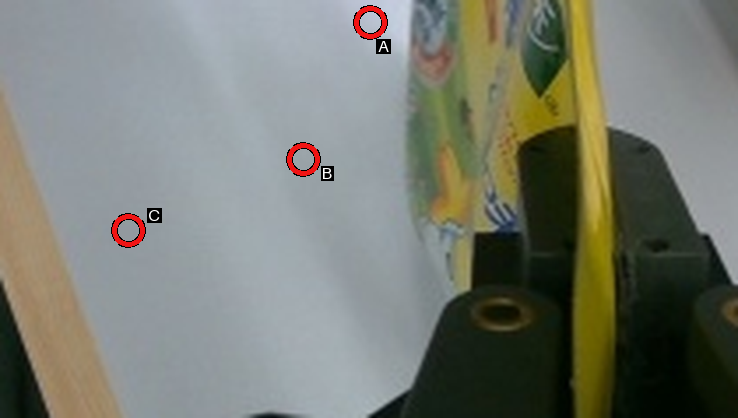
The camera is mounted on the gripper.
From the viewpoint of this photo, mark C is 30 centimetres away.
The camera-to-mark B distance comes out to 30 centimetres.
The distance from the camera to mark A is 31 centimetres.
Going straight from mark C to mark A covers 12 centimetres.
